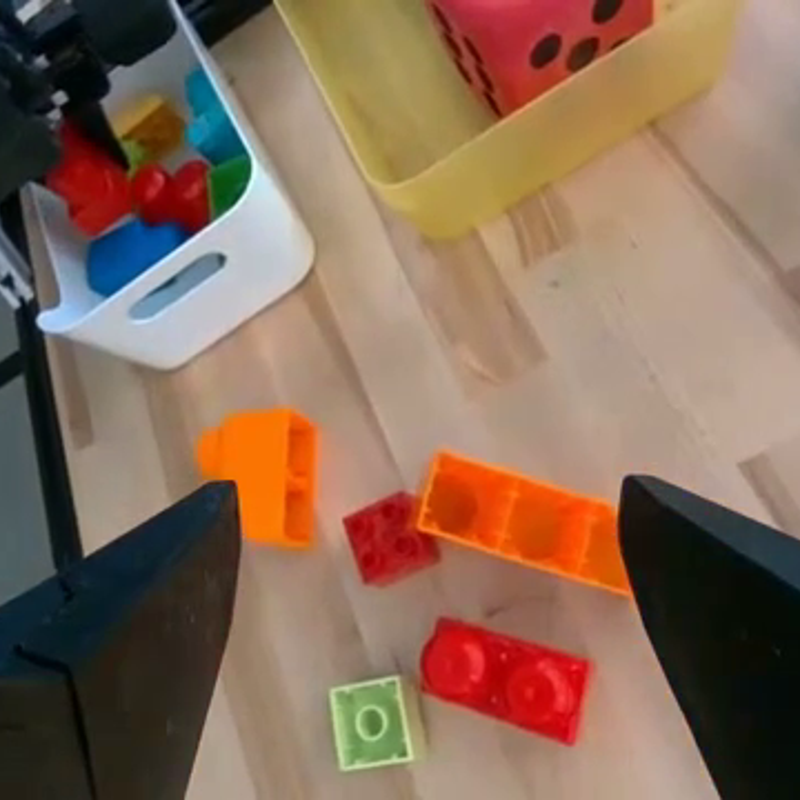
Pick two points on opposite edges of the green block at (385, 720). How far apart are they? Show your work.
True size ≈ 3.6 cm
Edge pixels: (332, 729), (418, 716)
Size in pixels = √((418 − 332)² + (729 − 716)²) = 87 px
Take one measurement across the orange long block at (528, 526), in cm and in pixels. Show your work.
True size ≈ 3.2 cm
Edge pixels: (518, 562), (542, 481)
Size in pixels = √((542 − 518)² + (562 − 481)²) = 84 px
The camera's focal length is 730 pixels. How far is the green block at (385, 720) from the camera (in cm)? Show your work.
Distance from the camera = focal length × true size ÷ size in pixels = 730 × 3.6 ÷ 87 = 30.2 cm
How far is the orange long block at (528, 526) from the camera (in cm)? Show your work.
Distance from the camera = focal length × true size ÷ size in pixels = 730 × 3.2 ÷ 84 = 27.8 cm
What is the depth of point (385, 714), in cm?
29.2
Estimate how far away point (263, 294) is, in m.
0.39
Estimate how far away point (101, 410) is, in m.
0.43
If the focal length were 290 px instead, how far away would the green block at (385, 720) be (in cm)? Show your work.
Distance from the camera = focal length × true size ÷ size in pixels = 290 × 3.6 ÷ 87 = 12.0 cm
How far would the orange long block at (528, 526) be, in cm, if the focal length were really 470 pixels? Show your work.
Distance from the camera = focal length × true size ÷ size in pixels = 470 × 3.2 ÷ 84 = 17.9 cm
